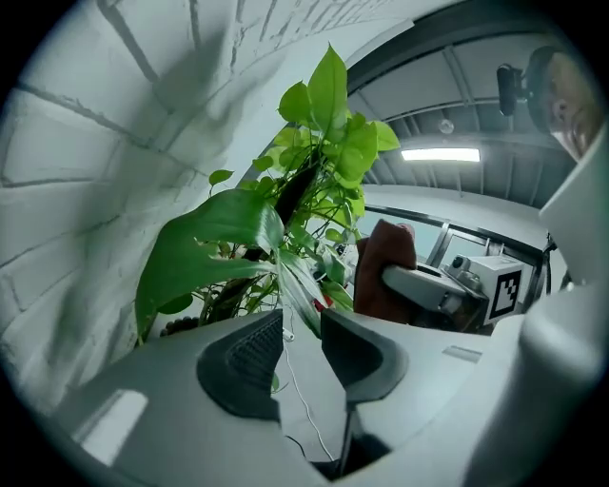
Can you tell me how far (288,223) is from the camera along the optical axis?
1.596 ft

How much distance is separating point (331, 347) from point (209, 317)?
1.865 feet

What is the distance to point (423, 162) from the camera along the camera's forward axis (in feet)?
6.51

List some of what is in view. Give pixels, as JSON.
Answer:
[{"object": "long drooping leaf", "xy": [295, 284]}]

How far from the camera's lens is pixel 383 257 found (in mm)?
150

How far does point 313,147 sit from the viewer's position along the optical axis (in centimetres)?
45.2

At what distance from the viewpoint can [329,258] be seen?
0.32 meters

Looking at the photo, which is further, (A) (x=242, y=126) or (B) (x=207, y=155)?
(A) (x=242, y=126)

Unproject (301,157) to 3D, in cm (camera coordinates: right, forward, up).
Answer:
(-1.2, 53.1, 34.5)

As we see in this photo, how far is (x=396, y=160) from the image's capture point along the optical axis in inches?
96.05

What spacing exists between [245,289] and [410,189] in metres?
3.67

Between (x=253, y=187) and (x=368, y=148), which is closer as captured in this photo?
(x=368, y=148)

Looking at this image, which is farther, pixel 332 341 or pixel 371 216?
pixel 371 216

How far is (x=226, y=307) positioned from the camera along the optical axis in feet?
1.51

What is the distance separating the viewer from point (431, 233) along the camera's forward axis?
2053mm

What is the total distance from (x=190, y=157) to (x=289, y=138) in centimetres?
41.9

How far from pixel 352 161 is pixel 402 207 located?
3173mm

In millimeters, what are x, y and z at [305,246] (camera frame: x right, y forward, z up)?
(4, 339, -10)
